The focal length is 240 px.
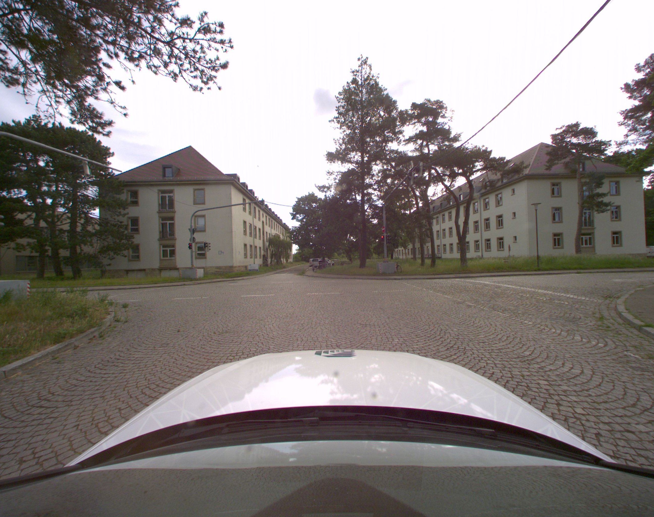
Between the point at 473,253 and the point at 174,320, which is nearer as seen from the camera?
the point at 174,320

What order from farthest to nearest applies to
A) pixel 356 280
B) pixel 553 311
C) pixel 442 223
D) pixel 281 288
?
pixel 442 223 > pixel 356 280 > pixel 281 288 > pixel 553 311

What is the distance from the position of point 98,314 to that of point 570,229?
157ft

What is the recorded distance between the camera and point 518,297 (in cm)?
890

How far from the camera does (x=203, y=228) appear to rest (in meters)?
34.7

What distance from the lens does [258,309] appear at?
307 inches

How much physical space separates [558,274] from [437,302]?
15650 millimetres

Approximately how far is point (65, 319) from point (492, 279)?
1906cm

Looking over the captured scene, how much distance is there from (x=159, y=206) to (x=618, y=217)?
6234 cm

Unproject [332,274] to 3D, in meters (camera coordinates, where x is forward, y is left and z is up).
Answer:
(23.76, -0.11, -1.71)

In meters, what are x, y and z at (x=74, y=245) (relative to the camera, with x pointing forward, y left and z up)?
(23.61, 24.76, 1.08)

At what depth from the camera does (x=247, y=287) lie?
14854 millimetres

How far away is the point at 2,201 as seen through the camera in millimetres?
21374

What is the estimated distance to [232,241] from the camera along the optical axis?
31.8 metres

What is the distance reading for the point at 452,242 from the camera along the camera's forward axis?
2095 inches

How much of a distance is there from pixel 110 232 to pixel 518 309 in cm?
3427

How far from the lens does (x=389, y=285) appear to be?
13.3 metres

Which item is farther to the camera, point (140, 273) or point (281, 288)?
point (140, 273)

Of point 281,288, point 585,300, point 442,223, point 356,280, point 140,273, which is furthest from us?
point 442,223

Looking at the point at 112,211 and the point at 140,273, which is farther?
the point at 140,273

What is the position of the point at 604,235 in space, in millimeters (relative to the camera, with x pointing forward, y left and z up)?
(33840, -37806, 2932)

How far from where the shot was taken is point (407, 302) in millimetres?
8489

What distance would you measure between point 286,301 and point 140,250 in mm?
31727
